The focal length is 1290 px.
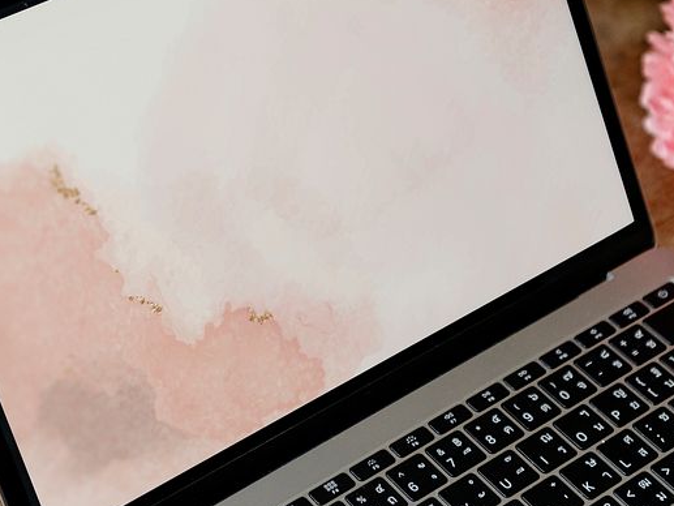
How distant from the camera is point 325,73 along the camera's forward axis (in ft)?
1.93

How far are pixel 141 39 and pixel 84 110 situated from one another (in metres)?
0.04

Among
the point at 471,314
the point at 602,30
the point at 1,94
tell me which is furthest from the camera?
the point at 602,30

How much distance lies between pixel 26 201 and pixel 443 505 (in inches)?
8.7

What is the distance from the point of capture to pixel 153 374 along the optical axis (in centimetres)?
56

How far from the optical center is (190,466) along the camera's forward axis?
0.57m

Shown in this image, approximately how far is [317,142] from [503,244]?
0.37 ft

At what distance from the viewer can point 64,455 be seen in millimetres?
537

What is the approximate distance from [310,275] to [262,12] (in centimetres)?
12

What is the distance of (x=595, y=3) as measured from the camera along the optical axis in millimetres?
862

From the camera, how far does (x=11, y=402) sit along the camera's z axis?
525 millimetres

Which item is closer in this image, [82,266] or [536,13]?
[82,266]

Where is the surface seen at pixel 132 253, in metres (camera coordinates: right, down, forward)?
(-0.09, 0.00, 0.55)

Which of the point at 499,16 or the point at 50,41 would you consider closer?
the point at 50,41

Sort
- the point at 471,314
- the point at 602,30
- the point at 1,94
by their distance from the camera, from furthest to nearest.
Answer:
the point at 602,30, the point at 471,314, the point at 1,94

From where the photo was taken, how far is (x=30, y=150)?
53 cm

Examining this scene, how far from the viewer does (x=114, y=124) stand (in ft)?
1.78

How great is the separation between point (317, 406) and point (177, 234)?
0.10 meters

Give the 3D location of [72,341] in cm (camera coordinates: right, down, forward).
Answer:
(-11, 4, 54)

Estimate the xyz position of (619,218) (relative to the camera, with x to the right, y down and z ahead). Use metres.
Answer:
(0.15, -0.02, 0.67)

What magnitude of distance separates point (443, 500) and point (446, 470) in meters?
0.02

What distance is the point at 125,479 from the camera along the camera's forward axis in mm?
552

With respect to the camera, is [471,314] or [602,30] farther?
[602,30]
